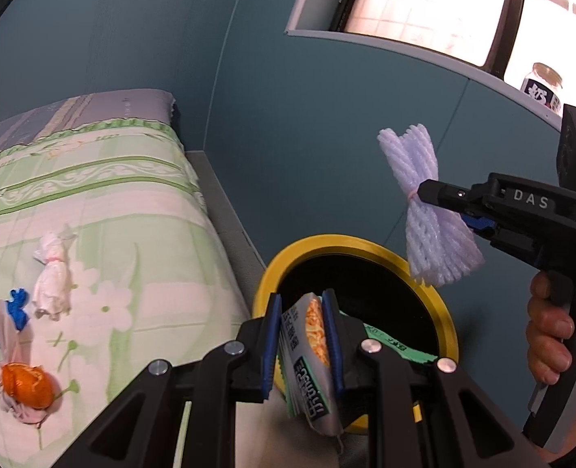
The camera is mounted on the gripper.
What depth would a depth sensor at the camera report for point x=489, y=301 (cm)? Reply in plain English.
Point x=489, y=301 lies at roughly 30.6 cm from the camera.
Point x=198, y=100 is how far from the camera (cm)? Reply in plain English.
The image puts point x=198, y=100 at a depth of 140.7 cm.
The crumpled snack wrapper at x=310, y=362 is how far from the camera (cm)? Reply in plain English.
Measured from the camera, the crumpled snack wrapper at x=310, y=362 is 8.3 cm away.
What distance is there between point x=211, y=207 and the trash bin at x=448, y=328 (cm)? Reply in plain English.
distance from point x=211, y=207 to the trash bin at x=448, y=328 is roughly 116.5 cm
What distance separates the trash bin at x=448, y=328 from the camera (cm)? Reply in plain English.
The distance from the camera to the trash bin at x=448, y=328 is 27.7 cm.
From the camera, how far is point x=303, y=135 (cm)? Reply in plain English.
The range from the camera to point x=303, y=135 is 68.9 cm.
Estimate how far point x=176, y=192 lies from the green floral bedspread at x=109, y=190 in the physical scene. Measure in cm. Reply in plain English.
Between the green floral bedspread at x=109, y=190 and point x=176, y=192, the distance is 12.2 cm.
